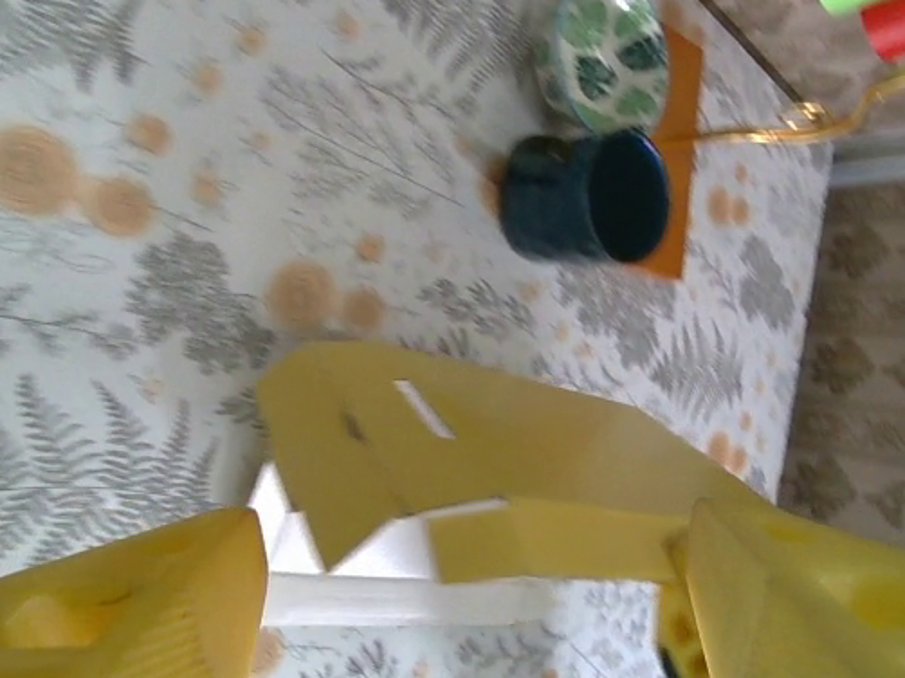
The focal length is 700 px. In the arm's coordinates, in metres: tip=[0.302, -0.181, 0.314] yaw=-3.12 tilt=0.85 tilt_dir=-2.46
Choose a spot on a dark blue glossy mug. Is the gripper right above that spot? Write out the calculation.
Dark blue glossy mug: at (585, 199)
Spot straight below the gripper: (38, 376)
Gap right in the picture ≈ 0.273 m
Gap up in the picture ≈ 0.091 m
Picture right, in the arm's axes = (cos(yaw), sin(yaw)) = (cos(-3.12), sin(-3.12)) = (-1.000, -0.022)
Picture up, in the arm's axes = (-sin(yaw), cos(yaw)) = (0.022, -1.000)
Move = gap right × picture right + gap up × picture up = 0.273 × (-1.000, -0.022) + 0.091 × (0.022, -1.000) = (-0.271, -0.097) m
Goal = tip + move = (0.302, -0.181) + (-0.271, -0.097) = (0.031, -0.278) m
Length of the move = √((-0.271)² + (-0.097)²) = 0.288 m
Lined up (within 0.02 m)? 0.288 ≥ 0.02, so no
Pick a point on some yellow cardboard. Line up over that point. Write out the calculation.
Yellow cardboard: at (592, 485)
Spot straight below the gripper: (38, 376)
Gap right in the picture ≈ 0.158 m
Gap up in the picture ≈ -0.043 m
Picture right, in the arm's axes = (cos(yaw), sin(yaw)) = (cos(-3.12), sin(-3.12)) = (-1.000, -0.022)
Picture up, in the arm's axes = (-sin(yaw), cos(yaw)) = (0.022, -1.000)
Move = gap right × picture right + gap up × picture up = 0.158 × (-1.000, -0.022) + (-0.043) × (0.022, -1.000) = (-0.159, 0.040) m
Goal = tip + move = (0.302, -0.181) + (-0.159, 0.040) = (0.143, -0.141) m
Length of the move = √((-0.159)² + 0.040²) = 0.164 m
Lined up to begin with (within 0.02 m)? 0.164 ≥ 0.02, so no
